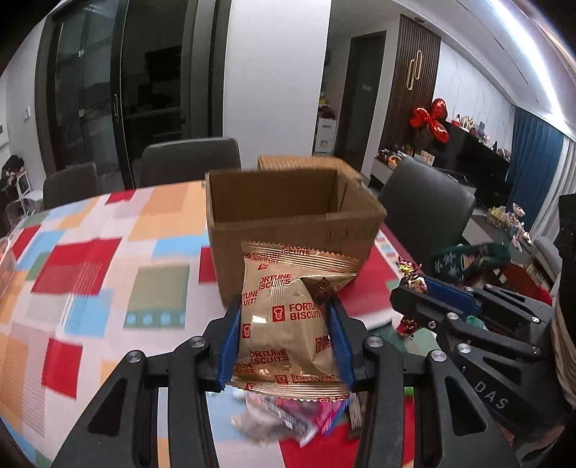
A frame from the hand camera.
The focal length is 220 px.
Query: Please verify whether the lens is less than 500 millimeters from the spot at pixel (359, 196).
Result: yes
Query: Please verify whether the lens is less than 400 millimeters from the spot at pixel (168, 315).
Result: yes
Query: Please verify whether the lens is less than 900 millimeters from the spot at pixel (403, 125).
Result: no
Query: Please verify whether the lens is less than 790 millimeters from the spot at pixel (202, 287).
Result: yes
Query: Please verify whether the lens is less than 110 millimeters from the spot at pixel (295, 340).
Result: yes
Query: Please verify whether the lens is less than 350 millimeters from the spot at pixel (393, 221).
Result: no
